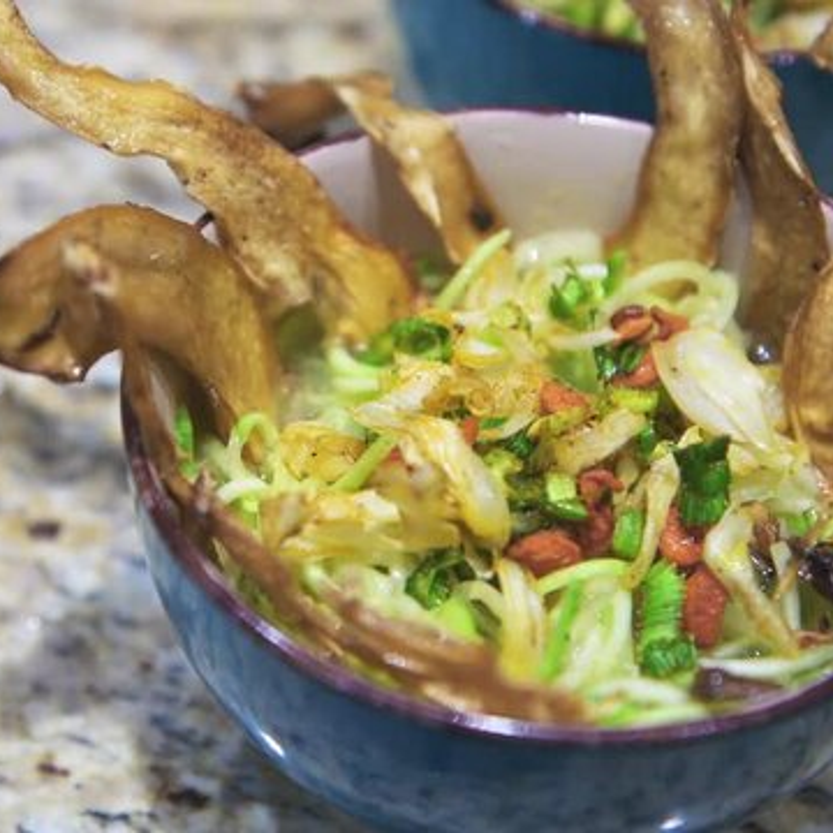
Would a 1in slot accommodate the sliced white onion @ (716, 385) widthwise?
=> yes
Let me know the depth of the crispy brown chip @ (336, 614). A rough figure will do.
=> That's 17in.
